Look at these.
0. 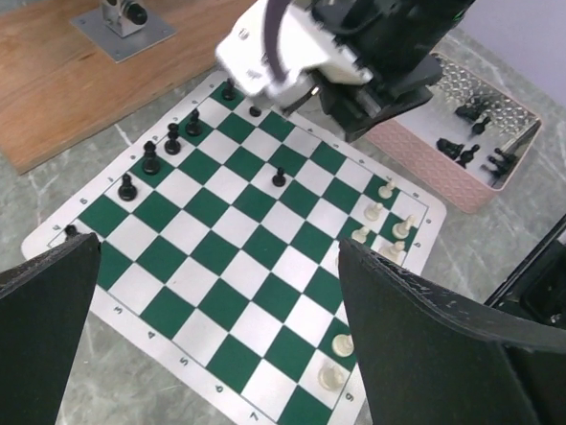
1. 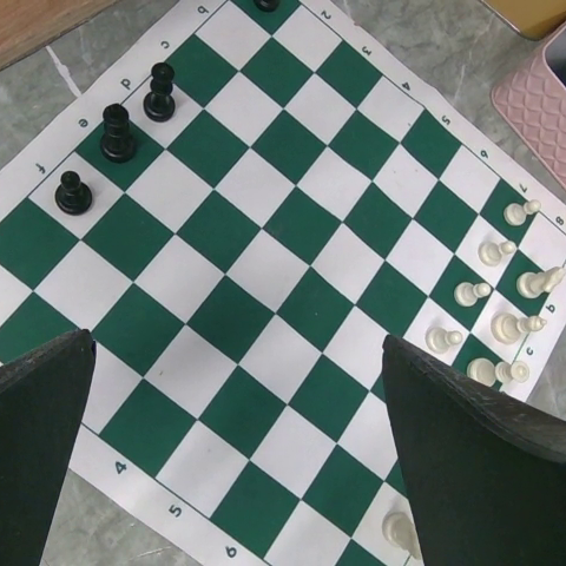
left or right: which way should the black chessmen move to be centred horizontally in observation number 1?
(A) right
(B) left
A
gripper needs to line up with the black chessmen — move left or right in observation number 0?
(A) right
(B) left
B
